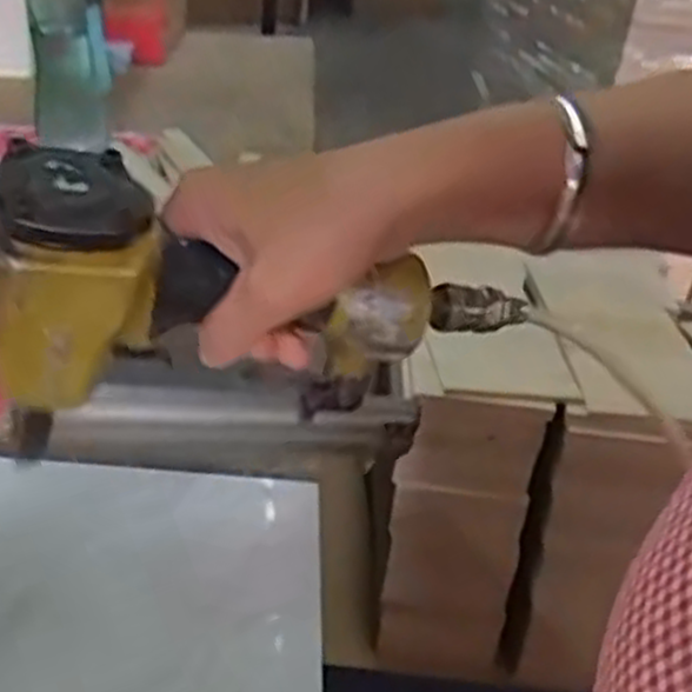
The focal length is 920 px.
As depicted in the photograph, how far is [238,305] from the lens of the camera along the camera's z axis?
0.369m

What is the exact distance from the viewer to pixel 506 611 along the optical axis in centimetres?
76.1

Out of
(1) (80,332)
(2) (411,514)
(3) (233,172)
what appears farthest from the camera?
(2) (411,514)

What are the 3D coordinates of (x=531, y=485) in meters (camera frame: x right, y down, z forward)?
(0.137, 0.106, 0.708)

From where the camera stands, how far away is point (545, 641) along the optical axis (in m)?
0.761

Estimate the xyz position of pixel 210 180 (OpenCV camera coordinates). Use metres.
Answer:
(-0.058, -0.069, 0.394)

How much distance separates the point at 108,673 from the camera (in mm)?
396

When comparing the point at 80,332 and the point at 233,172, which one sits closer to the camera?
the point at 80,332

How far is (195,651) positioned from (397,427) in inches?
6.40

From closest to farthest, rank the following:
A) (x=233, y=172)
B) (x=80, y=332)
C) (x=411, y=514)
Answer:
(x=80, y=332), (x=233, y=172), (x=411, y=514)

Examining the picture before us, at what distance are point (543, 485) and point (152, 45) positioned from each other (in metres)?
0.991

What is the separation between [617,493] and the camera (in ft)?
2.285

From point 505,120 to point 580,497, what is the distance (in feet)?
1.301

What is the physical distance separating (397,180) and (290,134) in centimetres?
82.8

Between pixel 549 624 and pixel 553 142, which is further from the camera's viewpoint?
pixel 549 624

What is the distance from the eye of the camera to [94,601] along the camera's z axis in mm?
434

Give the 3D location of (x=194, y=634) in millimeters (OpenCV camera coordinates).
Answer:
(-72, 138, 423)

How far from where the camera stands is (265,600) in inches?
17.67

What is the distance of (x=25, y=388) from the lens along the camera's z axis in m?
0.370

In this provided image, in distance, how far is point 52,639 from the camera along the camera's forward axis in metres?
0.407

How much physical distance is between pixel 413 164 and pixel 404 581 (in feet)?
1.482

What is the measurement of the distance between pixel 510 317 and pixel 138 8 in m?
1.059
